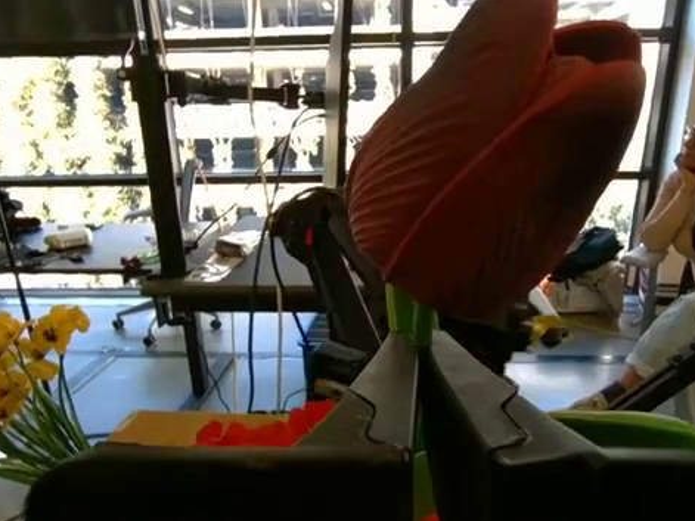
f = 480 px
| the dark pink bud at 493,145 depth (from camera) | 0.08 m |
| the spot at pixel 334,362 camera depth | 0.31 m |
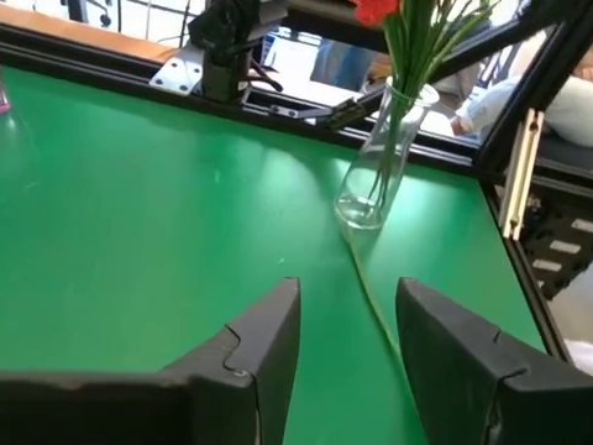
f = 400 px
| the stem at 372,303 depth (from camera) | 0.34 m |
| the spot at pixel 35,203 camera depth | 0.34 m |
